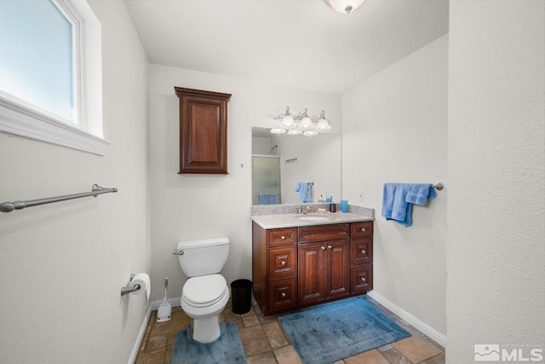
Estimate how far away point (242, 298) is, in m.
2.145
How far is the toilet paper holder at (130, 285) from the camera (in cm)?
133.8
